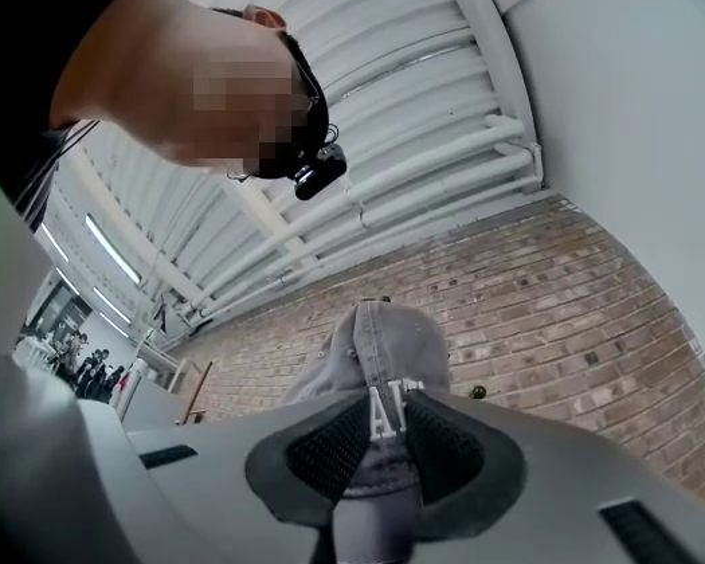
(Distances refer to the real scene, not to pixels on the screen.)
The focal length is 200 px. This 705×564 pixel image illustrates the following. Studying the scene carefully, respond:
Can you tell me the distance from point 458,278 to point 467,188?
0.562 meters

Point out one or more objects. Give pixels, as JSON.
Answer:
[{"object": "cap", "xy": [383, 352]}]

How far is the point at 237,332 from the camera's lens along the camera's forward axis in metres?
1.887

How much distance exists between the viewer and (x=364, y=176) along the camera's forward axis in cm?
137.9

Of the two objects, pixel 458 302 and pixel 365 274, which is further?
pixel 365 274

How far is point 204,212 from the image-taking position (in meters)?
1.784

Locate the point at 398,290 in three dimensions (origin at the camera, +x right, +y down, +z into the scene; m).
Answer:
(0.232, 0.045, 1.011)

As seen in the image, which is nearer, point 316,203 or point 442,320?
point 442,320

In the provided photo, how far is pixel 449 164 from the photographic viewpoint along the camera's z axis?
3.820ft

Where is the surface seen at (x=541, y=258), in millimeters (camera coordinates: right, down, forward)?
(795, -110, 634)

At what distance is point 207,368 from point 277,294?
3.016ft

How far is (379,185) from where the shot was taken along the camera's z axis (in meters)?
1.016

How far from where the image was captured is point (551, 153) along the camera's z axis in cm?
73.2

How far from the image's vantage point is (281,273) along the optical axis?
163.6 cm

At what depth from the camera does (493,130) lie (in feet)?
2.275

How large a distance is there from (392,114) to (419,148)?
0.926 ft

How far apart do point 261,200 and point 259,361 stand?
1.227 m

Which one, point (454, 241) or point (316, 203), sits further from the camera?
point (316, 203)
